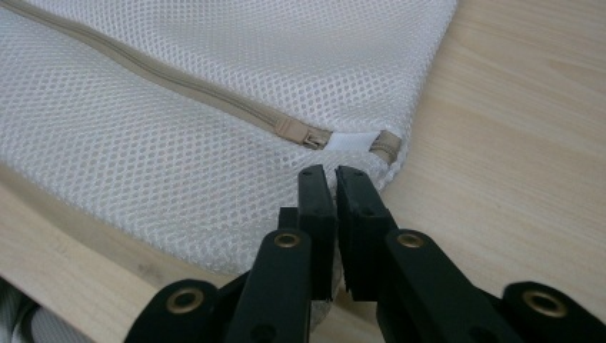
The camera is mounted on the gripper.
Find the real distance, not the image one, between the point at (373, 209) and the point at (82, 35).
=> 21.2 cm.
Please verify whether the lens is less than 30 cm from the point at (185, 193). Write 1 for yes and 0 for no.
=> 1
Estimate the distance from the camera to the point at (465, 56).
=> 20.2 cm.
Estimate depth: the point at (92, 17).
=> 19.2 cm.
